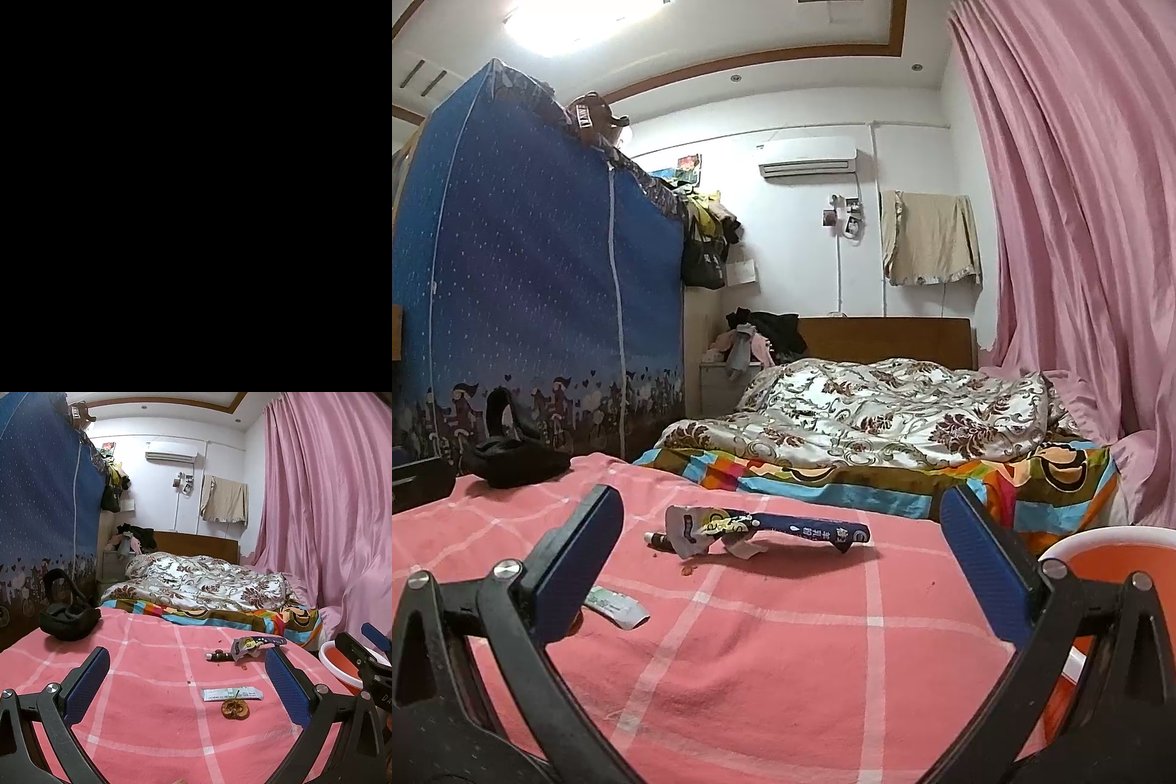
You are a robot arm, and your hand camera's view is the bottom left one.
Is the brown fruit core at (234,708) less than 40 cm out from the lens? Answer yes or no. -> Yes
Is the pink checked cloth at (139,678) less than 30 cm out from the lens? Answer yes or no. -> Yes
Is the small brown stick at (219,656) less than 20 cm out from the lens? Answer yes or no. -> No
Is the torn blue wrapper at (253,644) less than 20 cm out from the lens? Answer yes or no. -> No
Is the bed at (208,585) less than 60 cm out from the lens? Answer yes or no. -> No
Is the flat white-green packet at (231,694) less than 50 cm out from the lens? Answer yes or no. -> Yes
